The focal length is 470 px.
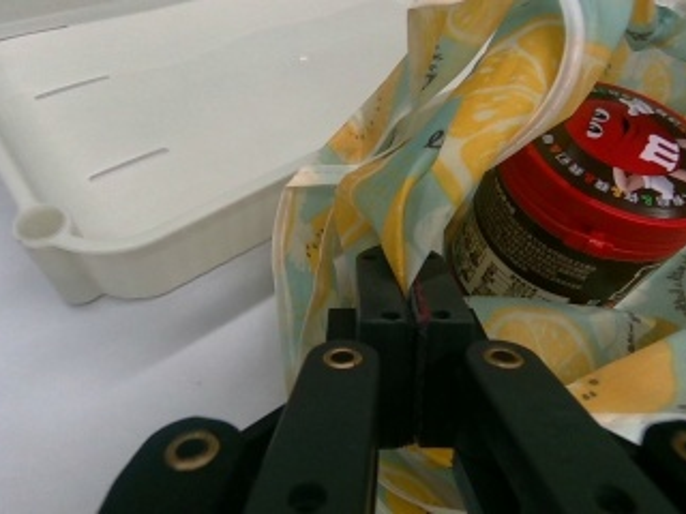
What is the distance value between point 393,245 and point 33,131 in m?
0.20

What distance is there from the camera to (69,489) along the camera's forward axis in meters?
0.13

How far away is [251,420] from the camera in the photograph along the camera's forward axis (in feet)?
0.49

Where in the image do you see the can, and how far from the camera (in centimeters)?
(603, 193), 12.6 centimeters

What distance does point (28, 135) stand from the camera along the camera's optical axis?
0.688ft

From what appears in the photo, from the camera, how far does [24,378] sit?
0.495 ft

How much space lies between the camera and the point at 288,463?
0.05 meters

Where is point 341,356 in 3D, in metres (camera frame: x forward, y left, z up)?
(0.073, 0.000, -0.016)

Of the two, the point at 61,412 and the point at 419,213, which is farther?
the point at 61,412

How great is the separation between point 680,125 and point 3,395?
0.748 ft

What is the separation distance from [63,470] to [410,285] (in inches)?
4.73

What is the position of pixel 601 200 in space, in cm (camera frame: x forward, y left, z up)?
(12.5, -7.0, 1.5)

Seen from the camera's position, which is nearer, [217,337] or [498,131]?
[498,131]

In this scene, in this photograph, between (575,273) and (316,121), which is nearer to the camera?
(575,273)

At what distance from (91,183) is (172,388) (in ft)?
0.33

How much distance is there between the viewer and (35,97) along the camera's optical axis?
0.23 meters

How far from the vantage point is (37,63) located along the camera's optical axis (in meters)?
0.24

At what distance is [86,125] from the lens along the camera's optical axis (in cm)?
21.8

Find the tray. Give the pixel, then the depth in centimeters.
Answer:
[142, 258], 14.8 centimeters

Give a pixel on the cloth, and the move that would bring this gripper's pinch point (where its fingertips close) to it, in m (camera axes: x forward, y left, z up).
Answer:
(378, 183), offset (-0.011, 0.003, 0.024)
